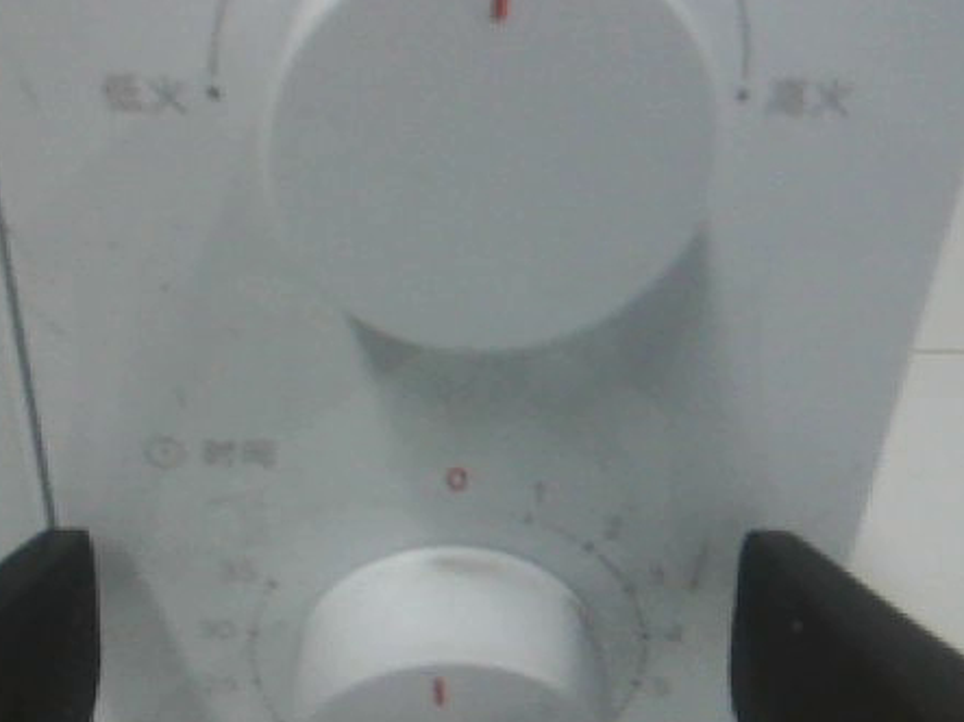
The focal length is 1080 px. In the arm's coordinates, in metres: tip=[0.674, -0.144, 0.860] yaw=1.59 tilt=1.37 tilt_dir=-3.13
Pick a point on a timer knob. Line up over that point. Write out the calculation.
Timer knob: pixel (442, 677)
Going straight down, the gripper lands at: (422, 604)
Gap right in the image ≈ 0.002 m
Gap up in the image ≈ -0.008 m
Image right, in the arm's axes = (cos(yaw), sin(yaw)) = (cos(1.59), sin(1.59)) = (-0.019, 1.000)
Image up, in the arm's axes = (-sin(yaw), cos(yaw)) = (-1.000, -0.019)
Move = gap right × image right + gap up × image up = 0.002 × (-0.019, 1.000) + (-0.008) × (-1.000, -0.019) = (0.008, 0.002) m
New position = tip + move = (0.674, -0.144) + (0.008, 0.002) = (0.682, -0.142) m
Length of the move = √(0.008² + 0.002²) = 0.008 m
Lined up already (within 0.02 m)? 0.008 < 0.02, so yes
